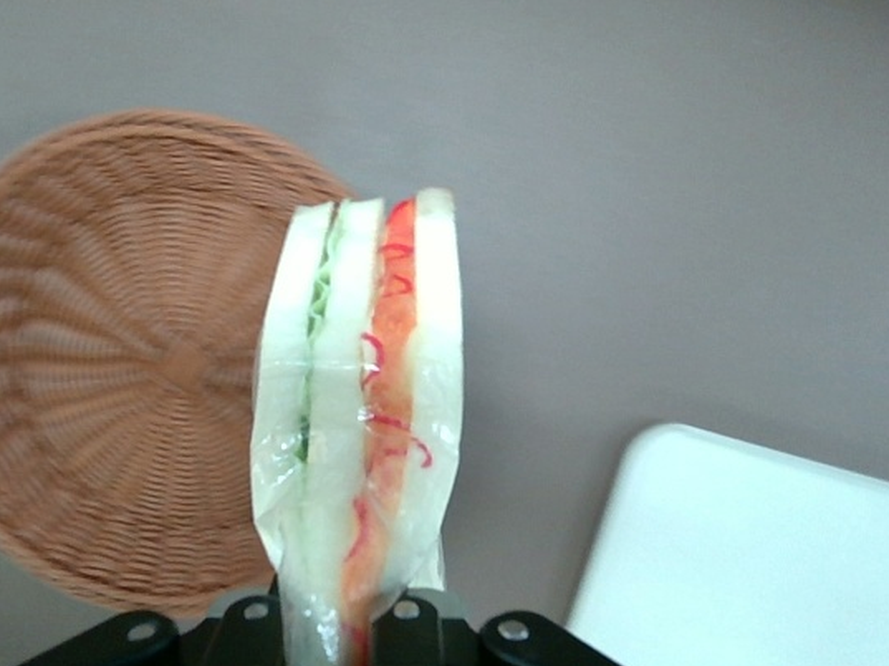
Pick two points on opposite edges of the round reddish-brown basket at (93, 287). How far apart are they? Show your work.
Real span ≈ 28.2 cm
Edge pixels: (60, 587), (160, 111)
Span in pixels = √((160 - 60)² + (587 - 111)²) = 486 px
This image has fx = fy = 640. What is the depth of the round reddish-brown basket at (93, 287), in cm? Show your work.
Distance from the camera = focal length × real span / span in pixels = 640 × 28.2 / 486 = 37.1 cm
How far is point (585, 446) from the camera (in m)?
0.432
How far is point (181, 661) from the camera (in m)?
0.110
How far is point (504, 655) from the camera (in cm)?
10.4
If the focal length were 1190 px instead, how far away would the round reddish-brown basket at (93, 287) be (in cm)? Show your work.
Distance from the camera = focal length × real span / span in pixels = 1190 × 28.2 / 486 = 69.0 cm
